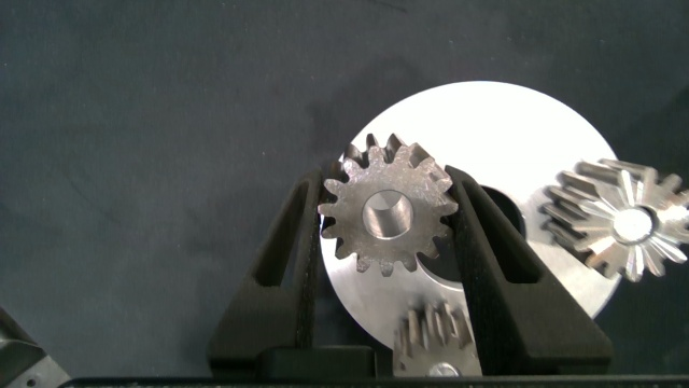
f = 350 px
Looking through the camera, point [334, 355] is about 6.1 cm away.
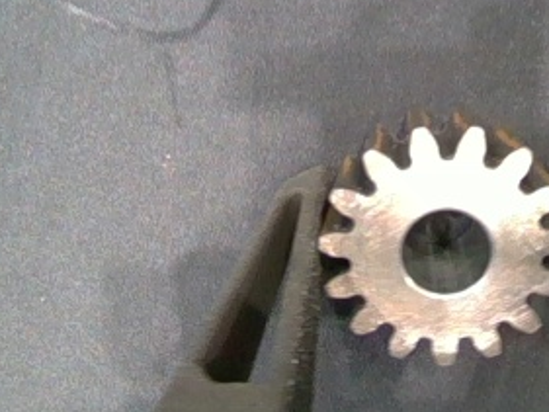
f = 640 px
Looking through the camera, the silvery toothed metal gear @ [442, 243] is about 10.7 cm away.
